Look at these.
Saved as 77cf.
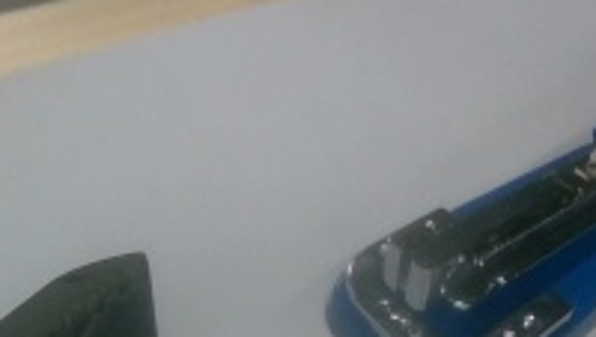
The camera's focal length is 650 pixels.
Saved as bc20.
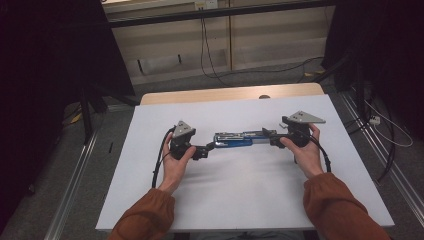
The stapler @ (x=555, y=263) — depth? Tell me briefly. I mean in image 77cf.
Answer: Looks like 17.9 cm.
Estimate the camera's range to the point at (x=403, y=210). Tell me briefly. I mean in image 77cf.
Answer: Looks like 22.4 cm.
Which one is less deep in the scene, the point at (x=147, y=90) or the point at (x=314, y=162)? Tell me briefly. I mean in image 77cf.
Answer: It's the point at (x=314, y=162).
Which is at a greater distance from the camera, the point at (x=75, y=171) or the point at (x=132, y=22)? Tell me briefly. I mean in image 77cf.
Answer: The point at (x=132, y=22) is farther.
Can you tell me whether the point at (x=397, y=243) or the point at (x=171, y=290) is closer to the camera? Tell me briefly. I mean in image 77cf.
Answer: The point at (x=397, y=243) is nearer.
